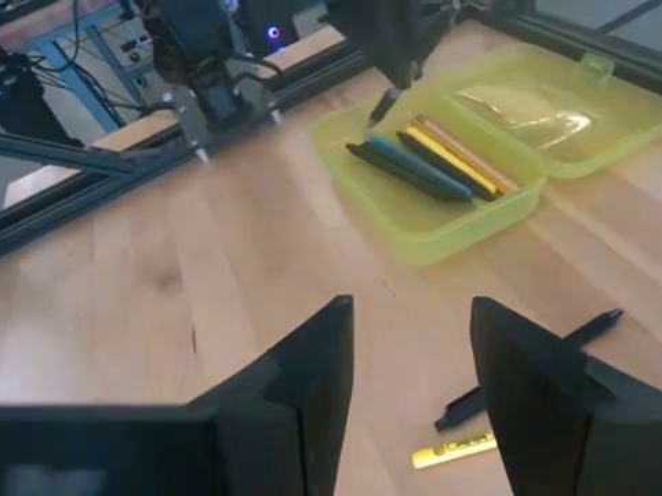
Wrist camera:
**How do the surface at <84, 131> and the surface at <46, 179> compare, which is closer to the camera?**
the surface at <46, 179>

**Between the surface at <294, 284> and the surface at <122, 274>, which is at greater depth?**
the surface at <122, 274>

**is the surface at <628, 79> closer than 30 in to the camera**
yes

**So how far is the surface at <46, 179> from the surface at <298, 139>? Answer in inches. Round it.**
15 in

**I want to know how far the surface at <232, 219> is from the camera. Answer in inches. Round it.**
19 in

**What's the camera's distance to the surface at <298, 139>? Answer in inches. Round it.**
22 in

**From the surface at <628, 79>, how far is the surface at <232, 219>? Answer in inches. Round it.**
17 in

